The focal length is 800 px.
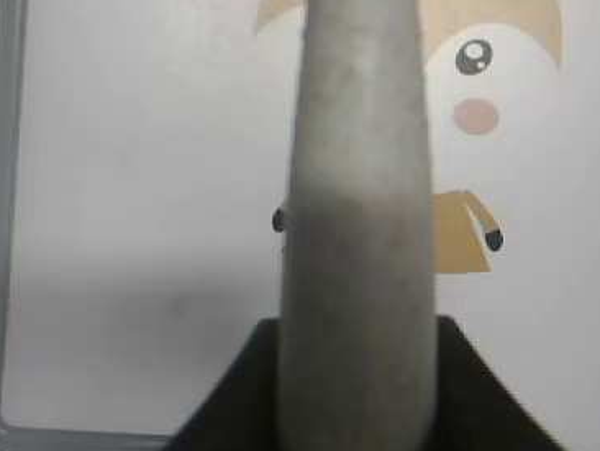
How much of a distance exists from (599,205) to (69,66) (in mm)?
158

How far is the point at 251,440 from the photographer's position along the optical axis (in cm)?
8.6

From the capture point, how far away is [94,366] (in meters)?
0.241

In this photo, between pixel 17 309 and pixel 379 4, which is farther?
pixel 17 309

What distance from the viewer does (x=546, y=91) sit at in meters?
0.230

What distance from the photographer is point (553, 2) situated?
22.7 centimetres

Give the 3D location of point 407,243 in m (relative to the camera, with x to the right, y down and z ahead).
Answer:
(0.012, 0.002, 0.086)

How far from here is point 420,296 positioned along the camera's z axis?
88 millimetres

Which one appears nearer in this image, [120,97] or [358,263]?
[358,263]

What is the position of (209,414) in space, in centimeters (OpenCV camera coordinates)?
(-1.0, 2.1, 9.1)

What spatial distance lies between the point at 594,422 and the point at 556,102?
9.8 centimetres

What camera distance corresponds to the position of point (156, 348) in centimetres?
24.0

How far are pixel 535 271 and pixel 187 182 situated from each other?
4.16 inches

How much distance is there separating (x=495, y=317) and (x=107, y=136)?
12.5cm

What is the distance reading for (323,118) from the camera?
0.279 ft

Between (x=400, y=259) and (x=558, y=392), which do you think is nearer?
(x=400, y=259)

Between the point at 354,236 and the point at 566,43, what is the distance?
0.558ft

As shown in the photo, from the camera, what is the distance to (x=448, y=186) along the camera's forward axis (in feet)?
0.765

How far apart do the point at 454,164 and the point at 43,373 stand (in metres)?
0.134

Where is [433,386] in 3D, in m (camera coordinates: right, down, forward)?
(0.015, 0.019, 0.092)

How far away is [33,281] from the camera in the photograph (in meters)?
0.238
